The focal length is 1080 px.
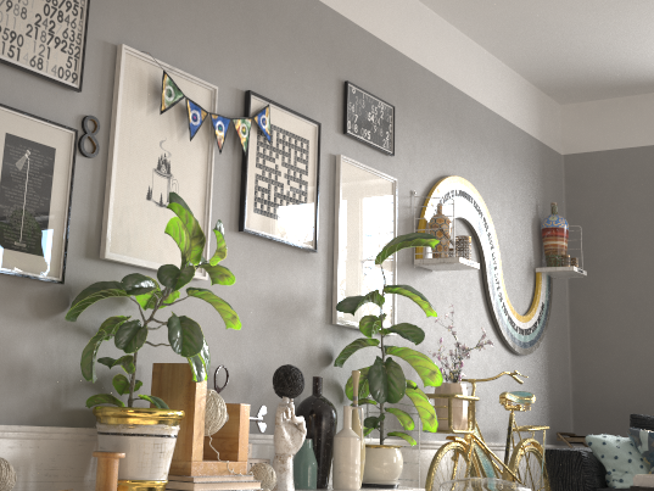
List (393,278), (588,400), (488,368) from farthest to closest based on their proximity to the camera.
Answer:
(588,400) > (488,368) > (393,278)

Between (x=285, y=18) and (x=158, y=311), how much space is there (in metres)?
1.60

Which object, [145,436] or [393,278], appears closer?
[145,436]

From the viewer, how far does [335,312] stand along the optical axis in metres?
5.03

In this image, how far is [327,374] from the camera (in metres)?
4.97

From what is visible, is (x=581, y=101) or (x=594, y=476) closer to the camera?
(x=594, y=476)

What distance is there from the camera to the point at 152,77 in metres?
4.00

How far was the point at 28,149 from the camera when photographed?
344 centimetres

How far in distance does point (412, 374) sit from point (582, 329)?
240 centimetres

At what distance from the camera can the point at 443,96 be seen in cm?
627

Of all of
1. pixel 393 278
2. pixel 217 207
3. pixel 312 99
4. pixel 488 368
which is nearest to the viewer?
pixel 217 207

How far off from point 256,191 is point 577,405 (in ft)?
12.8

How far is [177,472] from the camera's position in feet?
12.2

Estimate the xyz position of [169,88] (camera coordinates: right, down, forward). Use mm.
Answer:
(-594, -592, 4018)

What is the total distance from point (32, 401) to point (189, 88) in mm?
1389

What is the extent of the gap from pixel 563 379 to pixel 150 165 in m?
4.42

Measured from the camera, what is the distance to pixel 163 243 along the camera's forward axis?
401 centimetres

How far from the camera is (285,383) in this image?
4351 millimetres

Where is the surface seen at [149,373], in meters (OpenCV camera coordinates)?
(-0.64, 0.46, 3.93)

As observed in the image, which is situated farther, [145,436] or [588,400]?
[588,400]

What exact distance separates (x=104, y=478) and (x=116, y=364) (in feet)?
1.13

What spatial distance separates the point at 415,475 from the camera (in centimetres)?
564

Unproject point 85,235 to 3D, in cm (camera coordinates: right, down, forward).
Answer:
(-83, -3, 368)
